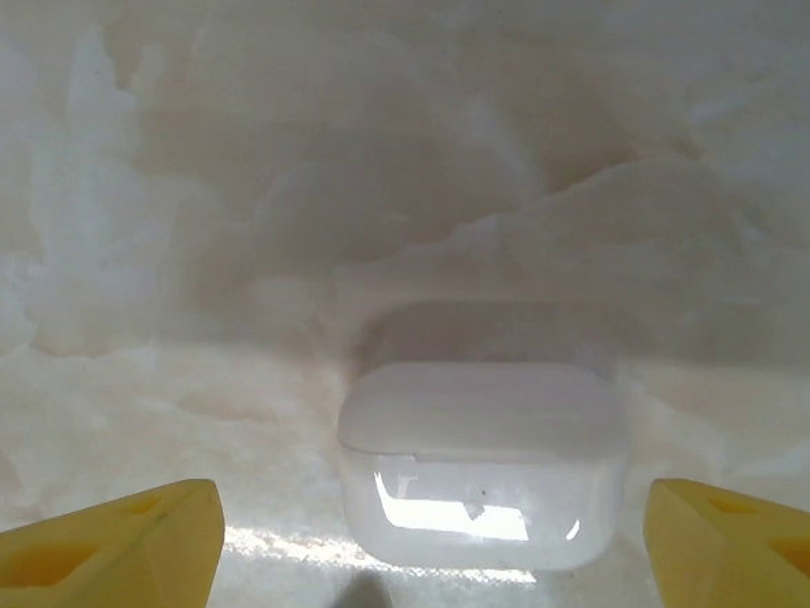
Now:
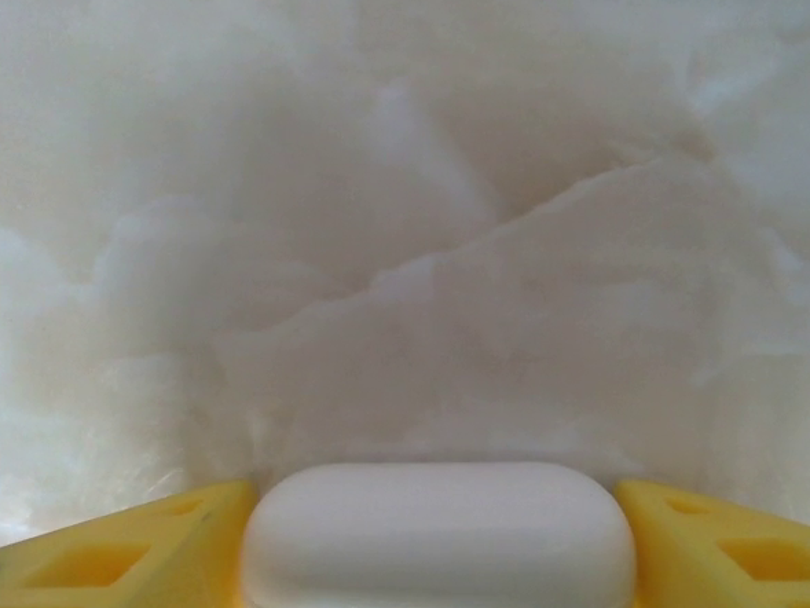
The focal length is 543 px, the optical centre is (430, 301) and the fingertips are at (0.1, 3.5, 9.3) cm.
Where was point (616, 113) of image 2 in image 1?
[633, 123]
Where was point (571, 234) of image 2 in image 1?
[597, 205]
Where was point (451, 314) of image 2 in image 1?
[508, 258]
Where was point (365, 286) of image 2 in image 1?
[447, 235]
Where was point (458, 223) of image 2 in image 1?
[517, 193]
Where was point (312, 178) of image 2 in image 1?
[416, 155]
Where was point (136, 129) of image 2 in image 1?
[296, 116]
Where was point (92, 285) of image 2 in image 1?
[250, 223]
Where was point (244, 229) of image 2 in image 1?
[362, 188]
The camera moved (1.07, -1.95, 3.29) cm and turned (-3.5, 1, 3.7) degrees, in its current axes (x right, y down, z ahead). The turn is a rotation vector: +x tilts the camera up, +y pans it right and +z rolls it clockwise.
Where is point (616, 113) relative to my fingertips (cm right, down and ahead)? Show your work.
Same point in image 1: (633, 123)
Lens distortion: small
Without the rotation = (633, 123) rotated by (3.5, -1, -3.7) degrees = (614, 74)
Parallax in y = 74 - 113 = -39 px
Pixels from centre = 74 - 301 = -227 px
Depth = (focal length · move down - pixels from centre · move ahead) / parallax = (543 · (-1.95) - (-227) · 3.29) / (-39) = (-1058.85 - (-746.83)) / (-39) = -312.02 / (-39) = 8.0 cm
Right of the camera = (x - centre x) · depth / focal length = (616 - 430) · 8.0 / 543 = 2.7 cm
Down from the camera = (y - centre y) · depth / focal length = (113 - 301) · 8.0 / 543 = -2.8 cm
Offset = (right, down, depth) - fingertips = (2.7, -2.8, 8.0) - (0.1, 3.5, 9.3) = (2.6, -6.3, -1.3) cm
Between the fingers? no
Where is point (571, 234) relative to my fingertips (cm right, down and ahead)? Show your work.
Same point in image 1: (597, 205)
Lens distortion: small
Without the rotation = (597, 205) rotated by (3.5, -1, -3.7) degrees = (581, 161)
Parallax in y = 161 - 234 = -73 px
Pixels from centre = 161 - 301 = -140 px
Depth = (focal length · move down - pixels from centre · move ahead) / parallax = (543 · (-1.95) - (-140) · 3.29) / (-73) = (-1058.85 - (-460.6)) / (-73) = -598.25 / (-73) = 8.2 cm
Right of the camera = (x - centre x) · depth / focal length = (571 - 430) · 8.2 / 543 = 2.1 cm
Down from the camera = (y - centre y) · depth / focal length = (234 - 301) · 8.2 / 543 = -1.0 cm
Offset = (right, down, depth) - fingertips = (2.1, -1.0, 8.2) - (0.1, 3.5, 9.3) = (2.0, -4.5, -1.1) cm
Between the fingers? no
